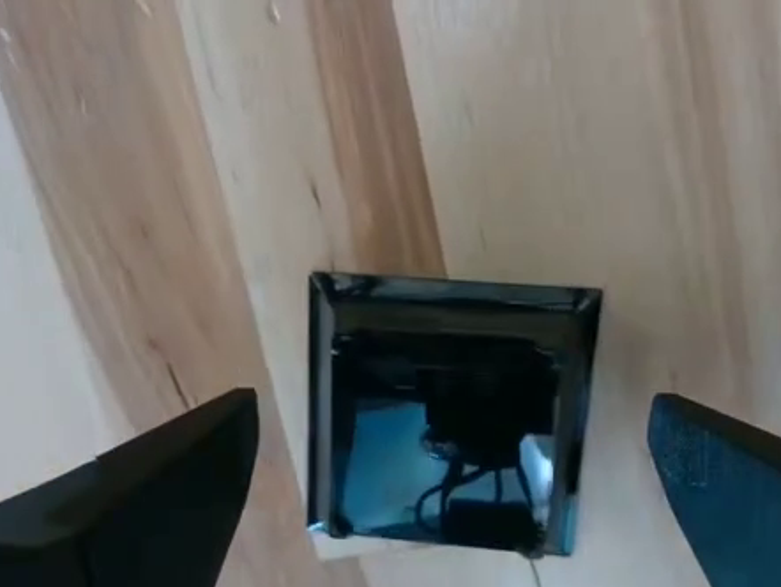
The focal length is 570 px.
1. You're looking through the wrist camera. How would you move to aim straight at the square glossy black mini plate near (446,416)?
Left: 0.004 m; up: 0.001 m.
2. How far away from the viewer does the square glossy black mini plate near (446,416) sit?
1. 0.110 m
2. 0.194 m
3. 0.343 m
1. 0.110 m
